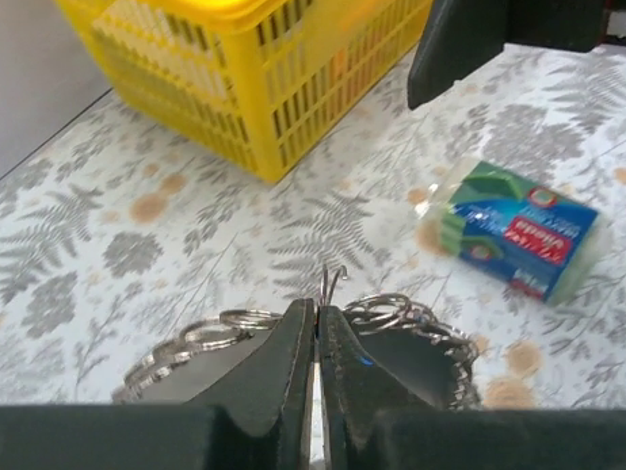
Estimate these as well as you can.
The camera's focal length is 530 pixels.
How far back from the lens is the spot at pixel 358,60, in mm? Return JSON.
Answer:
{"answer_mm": 588}
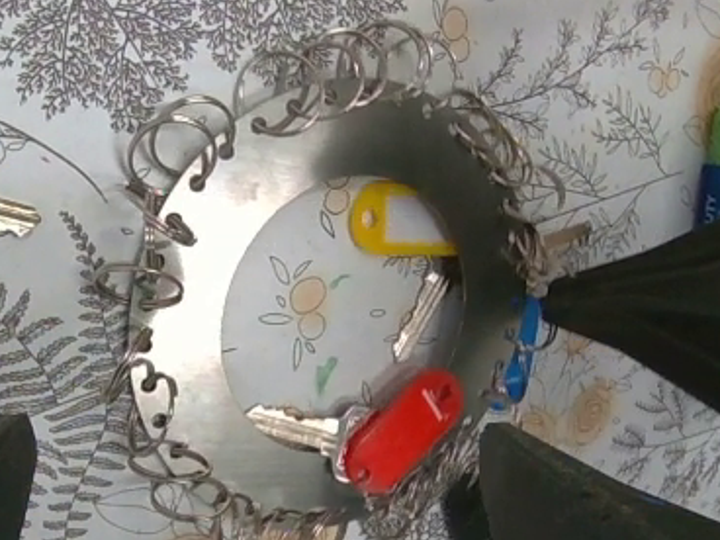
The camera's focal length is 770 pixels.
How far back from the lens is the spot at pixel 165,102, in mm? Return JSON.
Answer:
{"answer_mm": 194}
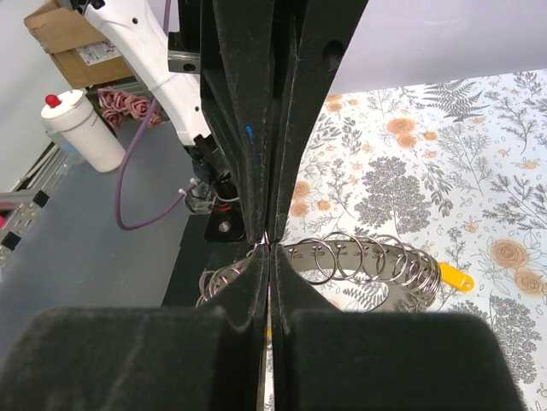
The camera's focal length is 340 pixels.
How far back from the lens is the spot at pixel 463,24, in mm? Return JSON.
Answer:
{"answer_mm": 611}
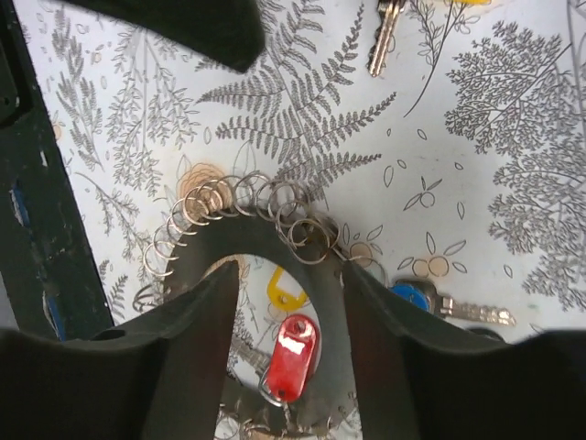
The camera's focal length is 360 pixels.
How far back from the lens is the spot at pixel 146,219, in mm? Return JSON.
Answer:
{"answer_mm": 237}
